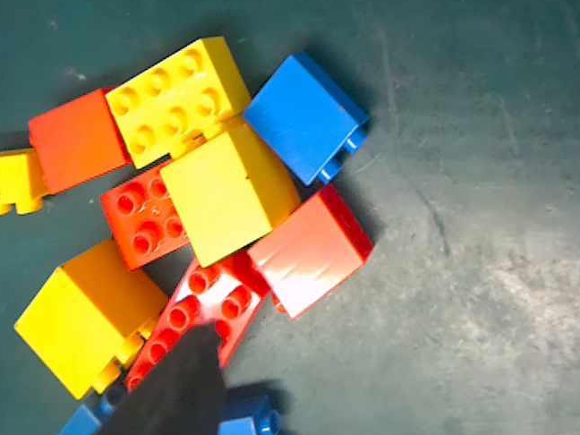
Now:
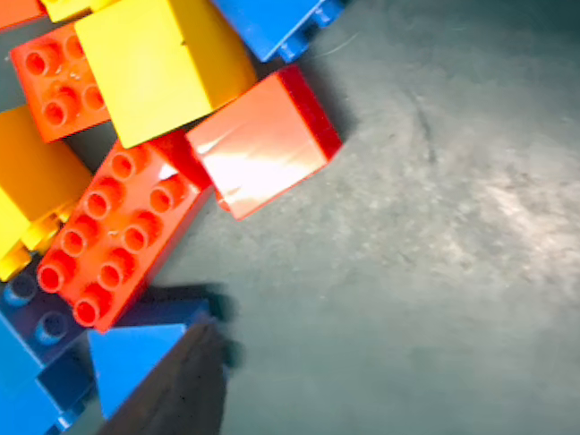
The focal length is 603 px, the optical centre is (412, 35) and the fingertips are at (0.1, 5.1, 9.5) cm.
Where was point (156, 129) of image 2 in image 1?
[228, 249]
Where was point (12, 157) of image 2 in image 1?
[105, 284]
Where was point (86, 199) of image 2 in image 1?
[168, 314]
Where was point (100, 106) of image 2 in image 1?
[179, 234]
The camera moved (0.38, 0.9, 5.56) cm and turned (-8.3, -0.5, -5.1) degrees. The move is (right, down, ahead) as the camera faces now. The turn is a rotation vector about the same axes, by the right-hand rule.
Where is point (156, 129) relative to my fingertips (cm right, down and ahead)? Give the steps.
Match in image 1: (228, 249)
Lens distortion: small
Without the rotation = (228, 249) rotated by (8.3, 0.5, 5.1) degrees = (227, 139)
Shift in x = 227 - 156 = 71 px
Pixels from centre = 227 - 412 = -185 px
Depth = (focal length × move right - pixels from centre × move ahead) / shift = (603 × 0.38 - (-185) × 5.56) / 71 = (229.14 - (-1028.6)) / 71 = 1257.74 / 71 = 17.7 cm
Right of the camera ≈ -7.5 cm
Down from the camera ≈ 2.6 cm
From the fingertips = (right, down, depth) - fingertips = (-7.5, 2.6, 17.7) - (0.1, 5.1, 9.5) = (-7.6, -2.5, 8.2) cm
Between the fingers? no
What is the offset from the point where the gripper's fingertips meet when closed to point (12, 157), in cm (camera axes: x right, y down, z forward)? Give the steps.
Match in image 1: (105, 284)
Lens distortion: small
Without the rotation = (105, 284) rotated by (8.3, 0.5, 5.1) degrees = (109, 160)
Shift in x = 109 - 12 = 97 px
Pixels from centre = 109 - 412 = -303 px
Depth = (focal length × move right - pixels from centre × move ahead) / shift = (603 × 0.38 - (-303) × 5.56) / 97 = (229.14 - (-1684.68)) / 97 = 1913.82 / 97 = 19.7 cm
Right of the camera ≈ -13.1 cm
Down from the camera ≈ 3.7 cm
From the fingertips = (right, down, depth) - fingertips = (-13.1, 3.7, 19.7) - (0.1, 5.1, 9.5) = (-13.2, -1.4, 10.2) cm
Between the fingers? no
